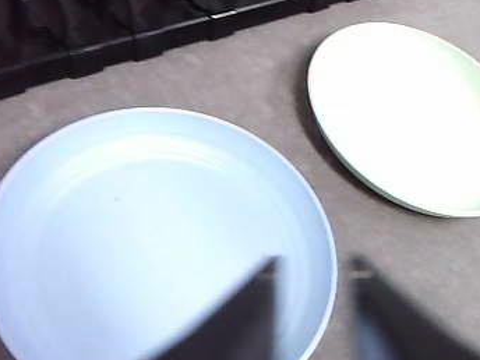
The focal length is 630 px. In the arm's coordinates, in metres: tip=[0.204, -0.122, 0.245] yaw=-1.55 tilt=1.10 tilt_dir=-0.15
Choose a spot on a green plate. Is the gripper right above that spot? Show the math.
Green plate: pixel (424, 113)
Spot straight below the gripper: below the picture
Offset right in the picture ~ 0.176 m
Offset up in the picture ~ 0.313 m
Picture right, in the arm's axes = (cos(yaw), sin(yaw)) = (cos(-1.55), sin(-1.55)) = (0.021, -1.000)
Picture up, in the arm's axes = (-sin(yaw), cos(yaw)) = (1.000, 0.021)
Move = offset right * picture right + offset up * picture up = 0.176 * (0.021, -1.000) + 0.313 * (1.000, 0.021) = (0.317, -0.169) m
Target = tip + move = (0.204, -0.122) + (0.317, -0.169) = (0.521, -0.291) m
Length of the move = sqrt(0.317**2 + (-0.169)**2) = 0.359 m
Lined up (within 0.02 m)? 0.359 >= 0.02, so no
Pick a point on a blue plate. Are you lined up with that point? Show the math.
Blue plate: pixel (136, 232)
Spot straight below the gripper: below the picture
Offset right in the picture ~ -0.038 m
Offset up in the picture ~ 0.149 m
Picture right, in the arm's axes = (cos(yaw), sin(yaw)) = (cos(-1.55), sin(-1.55)) = (0.021, -1.000)
Picture up, in the arm's axes = (-sin(yaw), cos(yaw)) = (1.000, 0.021)
Move = offset right * picture right + offset up * picture up = -0.038 * (0.021, -1.000) + 0.149 * (1.000, 0.021) = (0.148, 0.041) m
Target = tip + move = (0.204, -0.122) + (0.148, 0.041) = (0.352, -0.081) m
Length of the move = sqrt(0.148**2 + 0.041**2) = 0.154 m
Lined up (within 0.02 m)? 0.154 >= 0.02, so no
